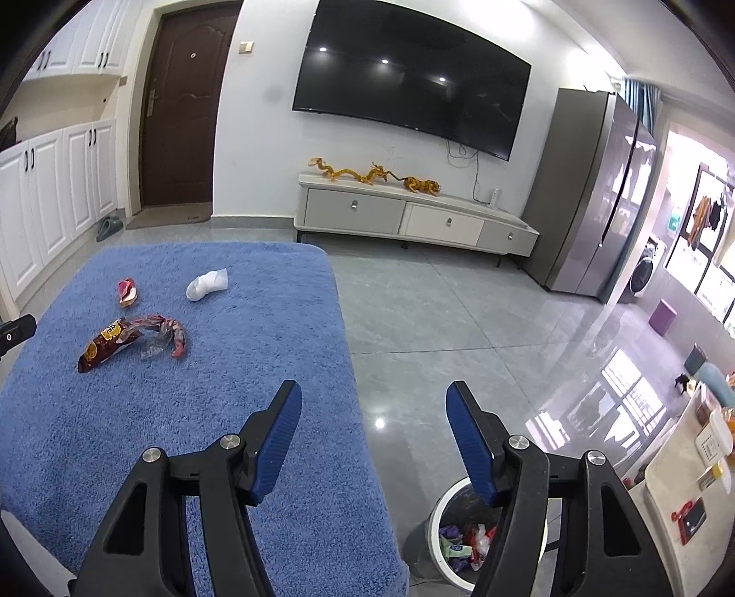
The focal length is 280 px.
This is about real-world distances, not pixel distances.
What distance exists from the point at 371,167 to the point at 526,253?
1.385 m

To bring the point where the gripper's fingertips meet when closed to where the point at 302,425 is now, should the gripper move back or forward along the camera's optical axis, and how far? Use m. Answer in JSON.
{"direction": "forward", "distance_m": 0.134}

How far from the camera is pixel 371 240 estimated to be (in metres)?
1.915

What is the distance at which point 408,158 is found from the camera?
168.6 cm

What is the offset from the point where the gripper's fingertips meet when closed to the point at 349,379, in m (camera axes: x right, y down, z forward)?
(-0.029, 0.041, 0.196)

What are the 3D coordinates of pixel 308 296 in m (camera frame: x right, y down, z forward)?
(-0.102, -0.027, 0.441)

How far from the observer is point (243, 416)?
25.3 cm

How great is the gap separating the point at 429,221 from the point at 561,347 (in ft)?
3.669

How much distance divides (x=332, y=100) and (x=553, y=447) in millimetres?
2015

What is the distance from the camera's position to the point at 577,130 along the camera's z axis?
1.378 m

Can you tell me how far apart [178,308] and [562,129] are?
2.587 meters

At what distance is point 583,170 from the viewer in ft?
4.715

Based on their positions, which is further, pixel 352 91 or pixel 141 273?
pixel 352 91

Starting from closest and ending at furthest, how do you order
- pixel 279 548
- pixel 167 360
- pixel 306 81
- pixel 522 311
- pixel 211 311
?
pixel 279 548
pixel 167 360
pixel 211 311
pixel 306 81
pixel 522 311

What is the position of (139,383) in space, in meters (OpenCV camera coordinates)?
(-0.273, 0.082, 0.240)

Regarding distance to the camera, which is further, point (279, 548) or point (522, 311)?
point (522, 311)

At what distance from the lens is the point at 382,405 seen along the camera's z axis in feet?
2.805

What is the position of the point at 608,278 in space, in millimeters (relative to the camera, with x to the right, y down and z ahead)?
(2246, -336, 2005)

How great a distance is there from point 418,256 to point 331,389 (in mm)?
1646

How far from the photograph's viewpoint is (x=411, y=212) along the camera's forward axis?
65.18 inches

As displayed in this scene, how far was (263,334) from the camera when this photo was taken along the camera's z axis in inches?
13.91

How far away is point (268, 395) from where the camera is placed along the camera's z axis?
0.923 feet

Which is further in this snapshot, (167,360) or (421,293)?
(421,293)

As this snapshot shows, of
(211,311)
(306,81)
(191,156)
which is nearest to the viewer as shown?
(211,311)

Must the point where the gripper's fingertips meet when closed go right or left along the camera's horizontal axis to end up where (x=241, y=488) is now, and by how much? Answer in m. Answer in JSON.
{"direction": "left", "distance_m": 0.037}

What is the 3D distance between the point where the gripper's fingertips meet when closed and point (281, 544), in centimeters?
17.2

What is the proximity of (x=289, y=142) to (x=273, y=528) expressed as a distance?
6.063 feet
